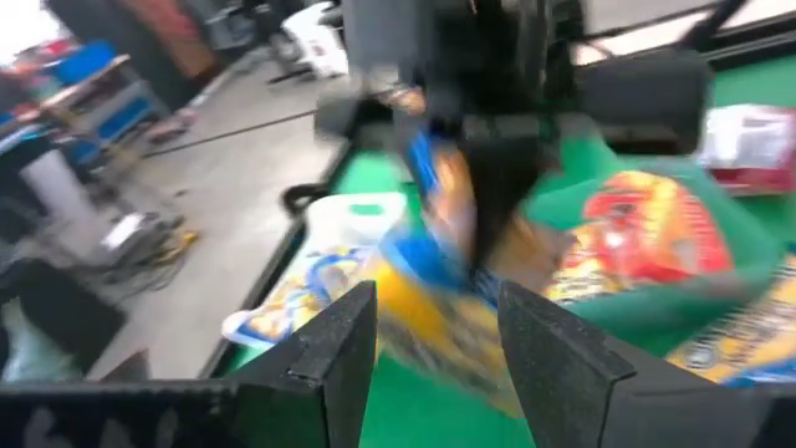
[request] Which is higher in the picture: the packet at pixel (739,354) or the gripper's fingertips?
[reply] The gripper's fingertips are higher in the picture.
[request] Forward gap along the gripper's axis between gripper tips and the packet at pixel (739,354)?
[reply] The gripper's remaining advance to be level with the packet at pixel (739,354) is 10.9cm.
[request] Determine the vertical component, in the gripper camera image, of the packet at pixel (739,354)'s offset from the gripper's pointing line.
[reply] In the wrist view, the vertical jog that puts the tool tip in line with the packet at pixel (739,354) is 10.2cm down.
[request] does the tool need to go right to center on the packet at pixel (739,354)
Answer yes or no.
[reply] yes
